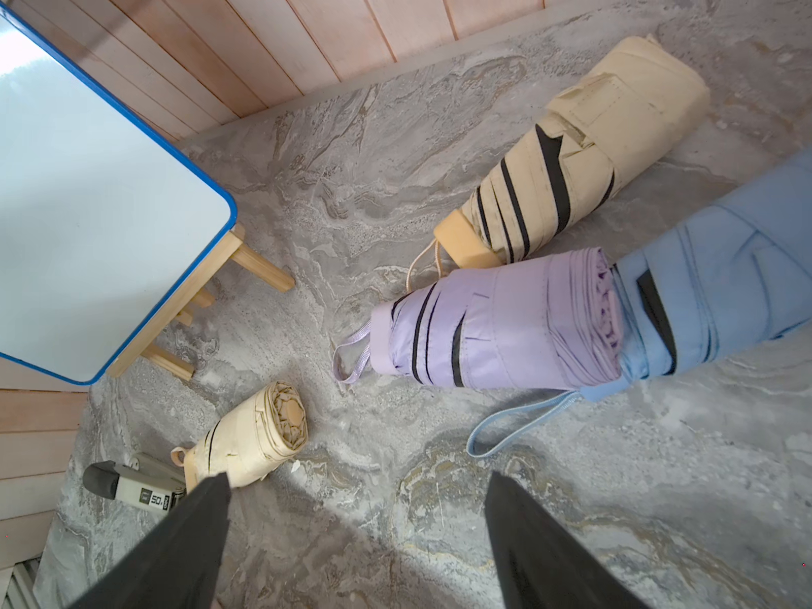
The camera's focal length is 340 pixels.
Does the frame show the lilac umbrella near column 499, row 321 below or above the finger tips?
above

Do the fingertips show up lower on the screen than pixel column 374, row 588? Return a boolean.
false

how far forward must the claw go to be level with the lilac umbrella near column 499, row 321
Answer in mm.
approx. 96 mm

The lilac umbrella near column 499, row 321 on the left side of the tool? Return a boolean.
false

